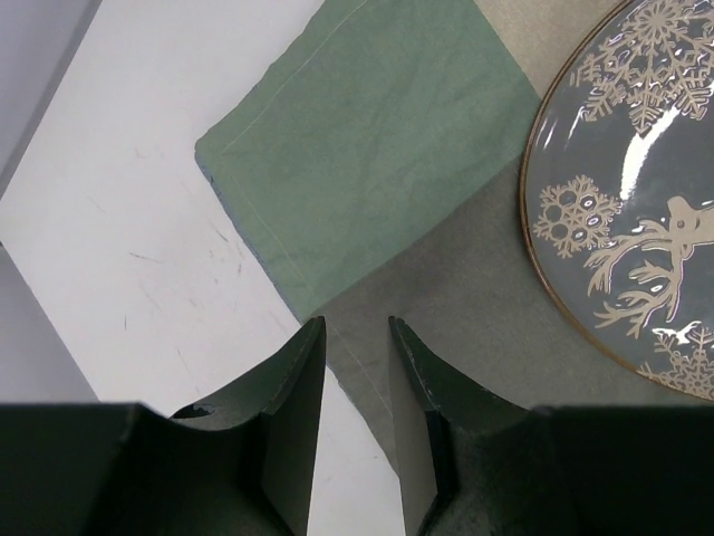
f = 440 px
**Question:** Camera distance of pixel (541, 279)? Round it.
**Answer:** Pixel (541, 279) sits about 24 centimetres away.

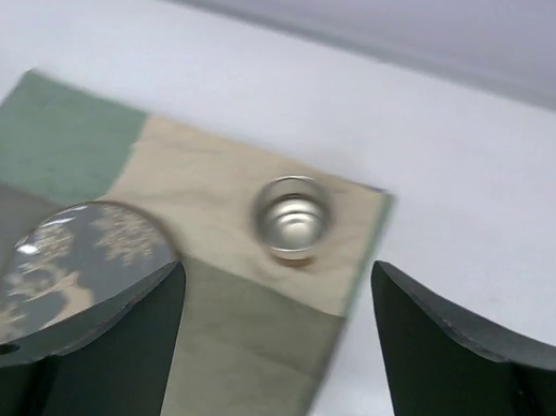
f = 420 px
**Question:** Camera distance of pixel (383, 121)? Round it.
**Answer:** Pixel (383, 121) sits about 52 centimetres away.

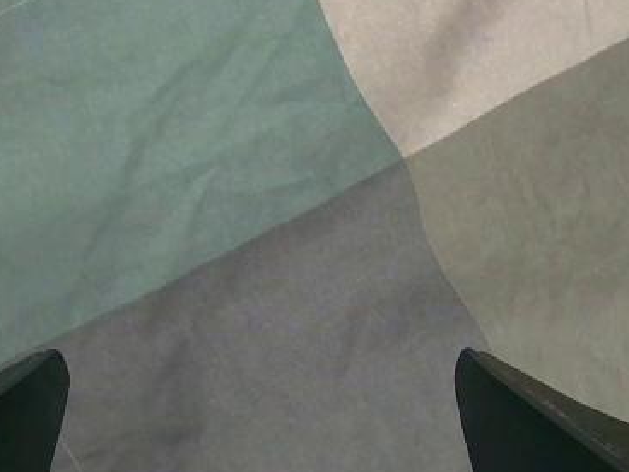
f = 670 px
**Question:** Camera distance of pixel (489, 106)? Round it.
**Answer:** Pixel (489, 106) sits about 33 centimetres away.

